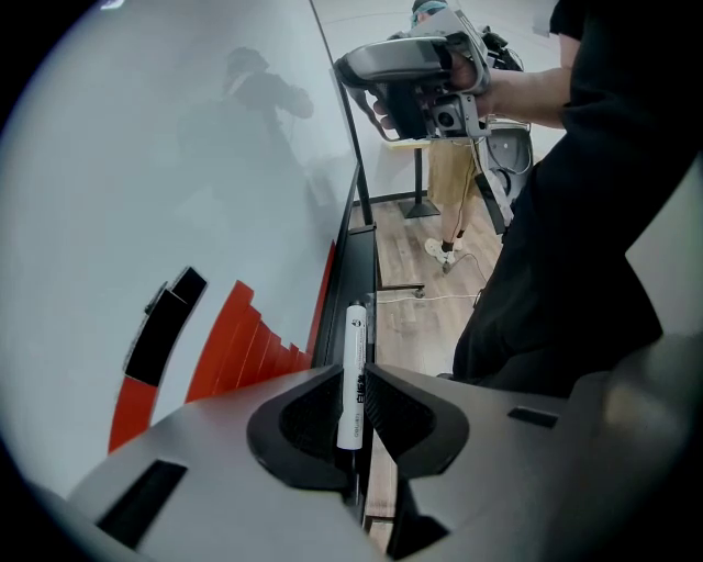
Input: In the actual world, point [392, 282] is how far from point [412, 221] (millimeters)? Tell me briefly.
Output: 788 mm
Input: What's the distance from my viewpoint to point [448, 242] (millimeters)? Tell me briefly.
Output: Close to 1081 mm.
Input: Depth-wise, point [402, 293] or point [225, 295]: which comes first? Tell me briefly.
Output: Closer: point [225, 295]
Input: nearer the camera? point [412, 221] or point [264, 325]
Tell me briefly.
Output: It looks like point [264, 325] is nearer.
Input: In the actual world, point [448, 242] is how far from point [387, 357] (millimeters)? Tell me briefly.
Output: Looks like 897 mm.
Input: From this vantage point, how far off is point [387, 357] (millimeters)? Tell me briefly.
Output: It's about 840 mm away.
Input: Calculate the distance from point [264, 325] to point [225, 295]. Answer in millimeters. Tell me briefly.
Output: Around 28 mm, point to point.
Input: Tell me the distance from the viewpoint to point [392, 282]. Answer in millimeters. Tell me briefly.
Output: Around 1131 mm.
